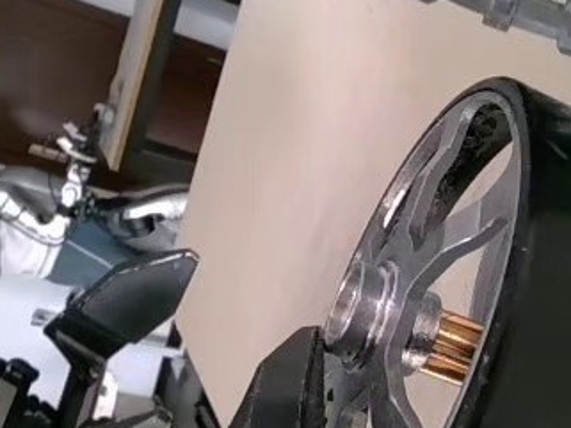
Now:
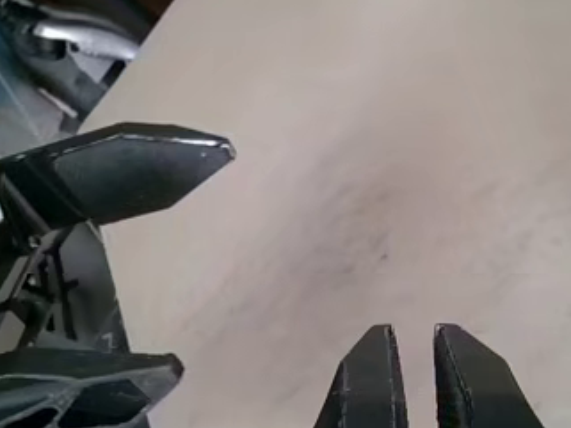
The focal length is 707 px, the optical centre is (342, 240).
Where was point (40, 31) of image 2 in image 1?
[127, 214]
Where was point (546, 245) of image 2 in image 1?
hidden
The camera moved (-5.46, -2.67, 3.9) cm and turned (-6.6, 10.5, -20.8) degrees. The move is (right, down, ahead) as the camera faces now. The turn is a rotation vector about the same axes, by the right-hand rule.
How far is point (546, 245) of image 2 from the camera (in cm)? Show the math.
Same point in image 1: hidden, so can't triangulate
Depth ≈ 19.6 cm
